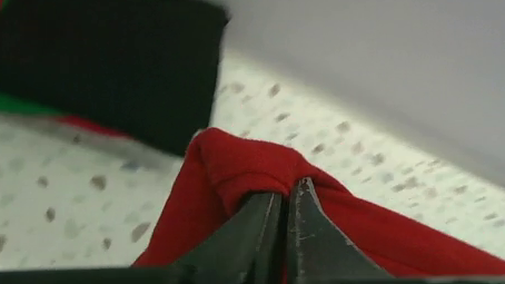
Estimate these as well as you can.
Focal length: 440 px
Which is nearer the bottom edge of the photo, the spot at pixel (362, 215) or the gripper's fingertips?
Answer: the spot at pixel (362, 215)
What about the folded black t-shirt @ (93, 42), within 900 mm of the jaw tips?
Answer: yes
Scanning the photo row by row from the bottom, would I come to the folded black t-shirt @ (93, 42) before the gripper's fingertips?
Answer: no
